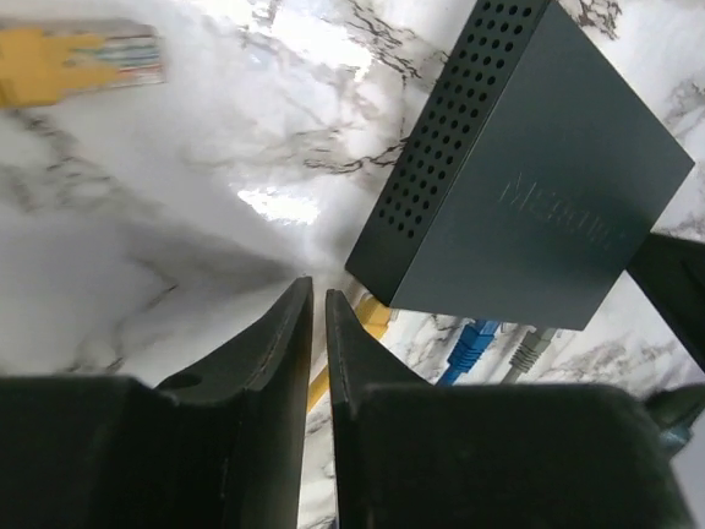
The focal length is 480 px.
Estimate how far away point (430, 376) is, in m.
0.237
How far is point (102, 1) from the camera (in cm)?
9.5
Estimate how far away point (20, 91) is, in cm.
8.7
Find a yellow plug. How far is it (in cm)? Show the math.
Position in the image: (10, 66)
Opposite edges: (24, 28), (29, 106)
Apparent size = √((29 − 24)² + (106 − 28)²) = 78 px
Real size ≈ 1.4 cm
Depth = focal length × real size ÷ apparent size = 480 × 1.4 ÷ 78 = 8.6 cm
